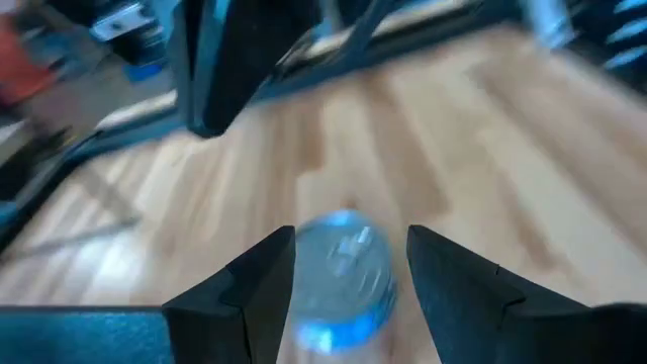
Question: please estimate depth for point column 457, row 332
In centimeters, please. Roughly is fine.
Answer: Maybe 8 cm.

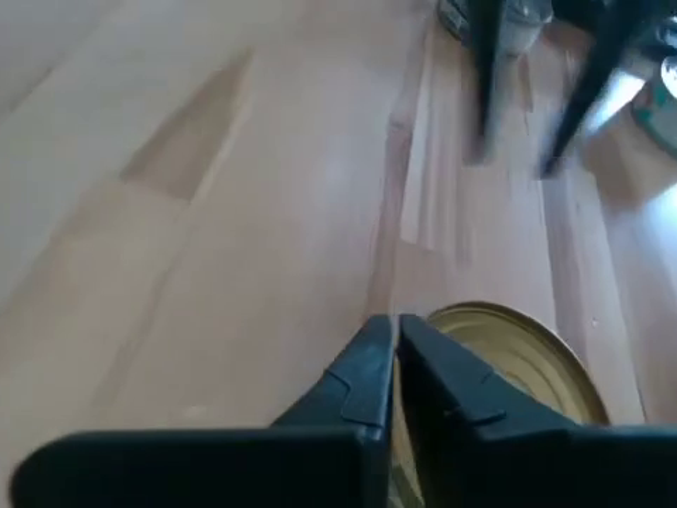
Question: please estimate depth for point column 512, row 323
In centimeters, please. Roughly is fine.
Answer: Maybe 18 cm.

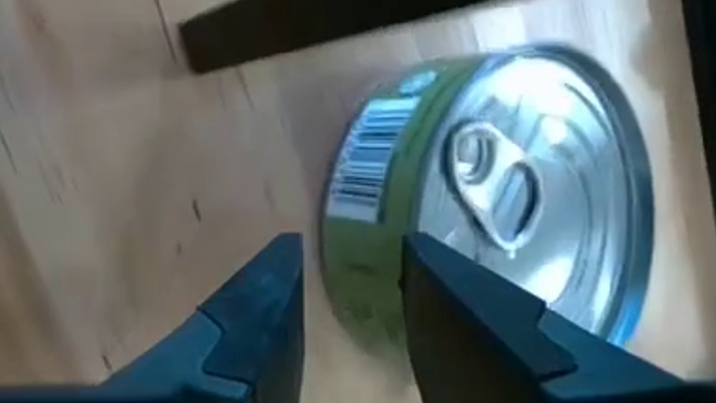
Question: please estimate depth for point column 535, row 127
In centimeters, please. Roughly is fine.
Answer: Maybe 14 cm.

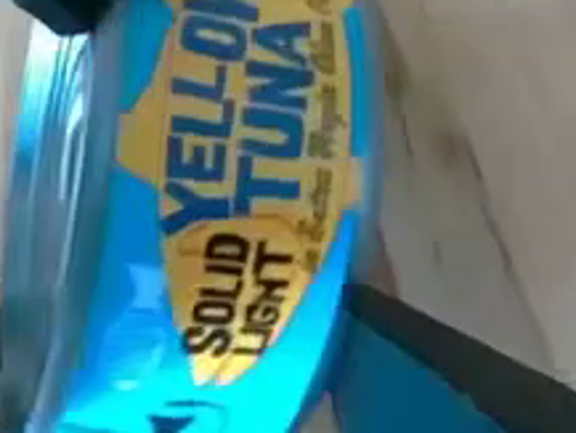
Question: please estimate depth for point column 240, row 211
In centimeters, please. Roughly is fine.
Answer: Maybe 9 cm.

